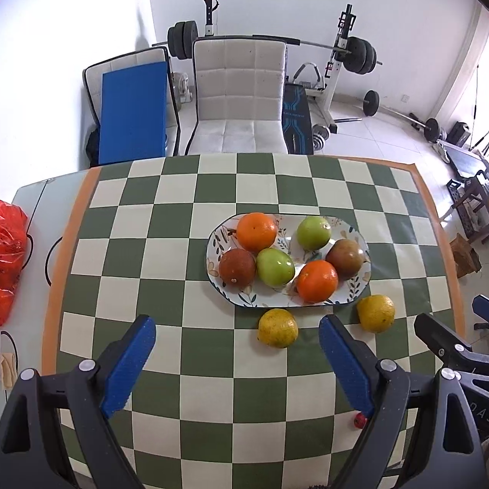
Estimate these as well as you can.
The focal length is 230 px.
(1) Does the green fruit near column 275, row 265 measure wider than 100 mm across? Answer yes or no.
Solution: no
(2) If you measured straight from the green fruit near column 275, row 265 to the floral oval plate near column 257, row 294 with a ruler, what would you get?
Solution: ~58 mm
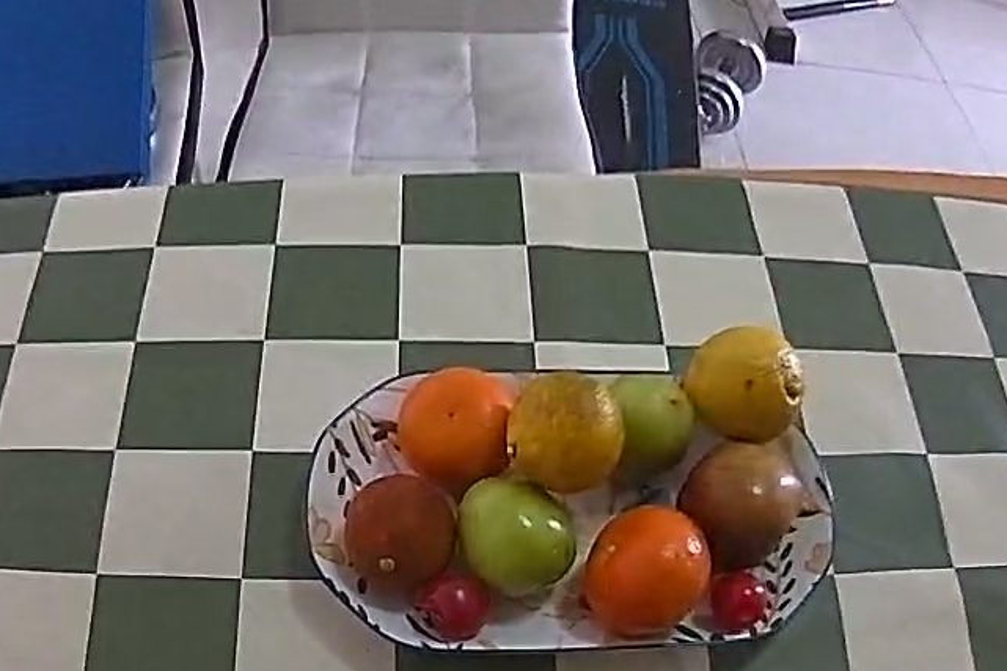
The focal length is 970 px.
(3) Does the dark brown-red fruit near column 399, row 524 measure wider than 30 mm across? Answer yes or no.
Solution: yes
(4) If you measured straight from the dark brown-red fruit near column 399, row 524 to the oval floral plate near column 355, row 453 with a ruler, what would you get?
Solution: ~75 mm
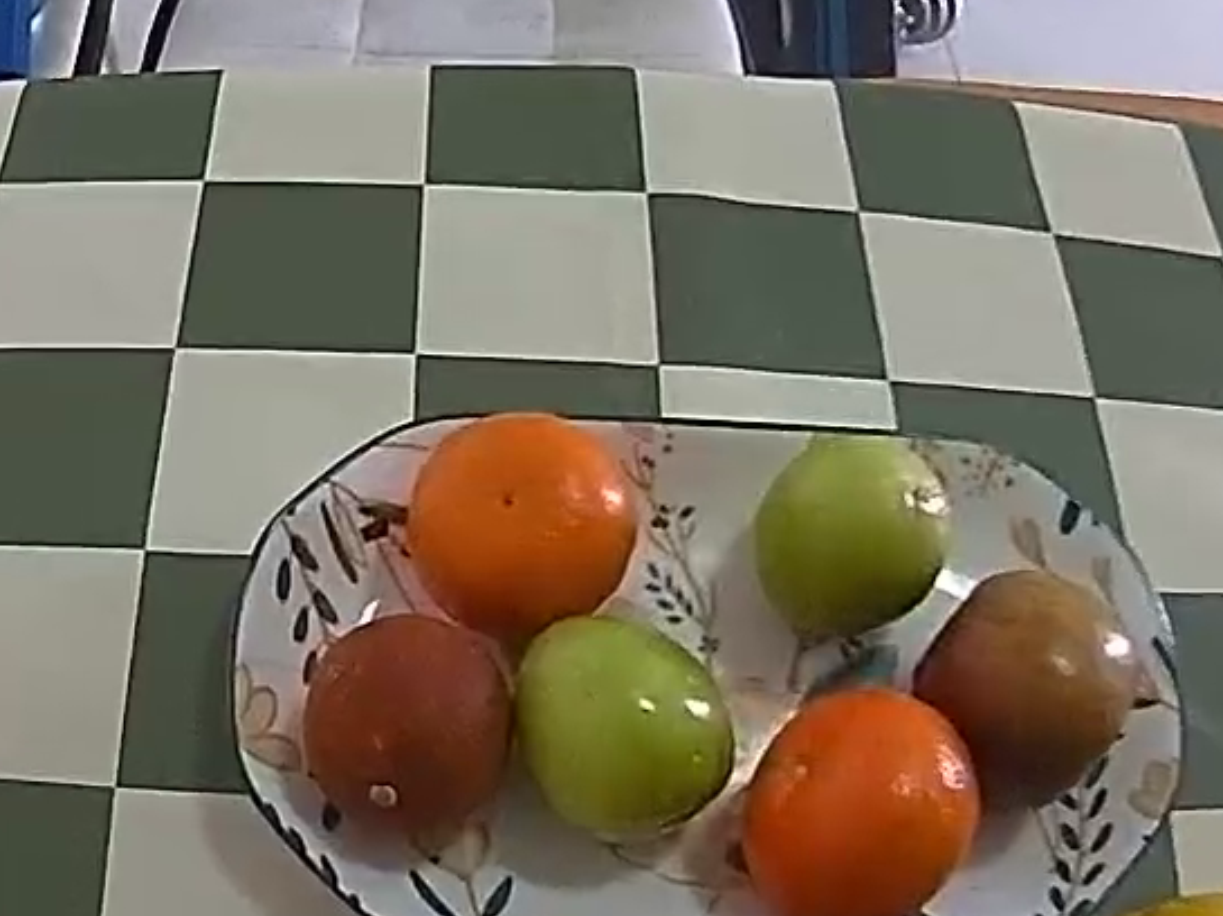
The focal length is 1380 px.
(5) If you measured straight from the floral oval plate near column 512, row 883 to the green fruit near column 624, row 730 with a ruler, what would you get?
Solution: ~57 mm
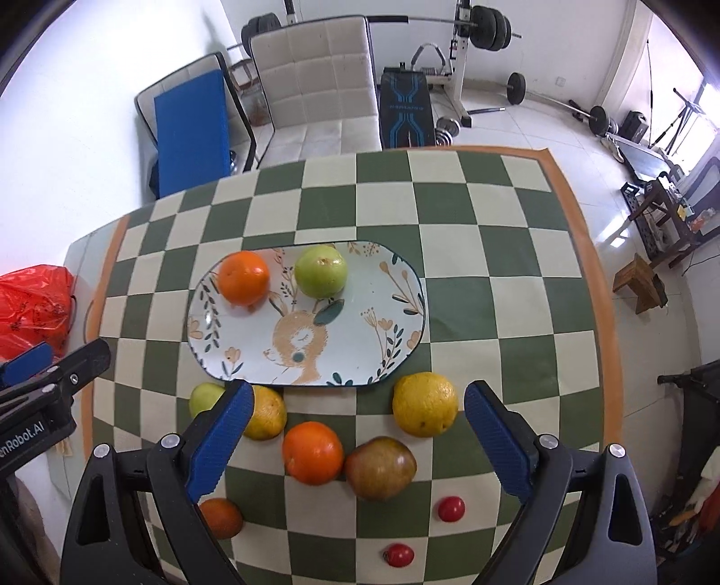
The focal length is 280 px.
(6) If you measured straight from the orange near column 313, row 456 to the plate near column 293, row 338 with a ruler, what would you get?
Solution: ~129 mm
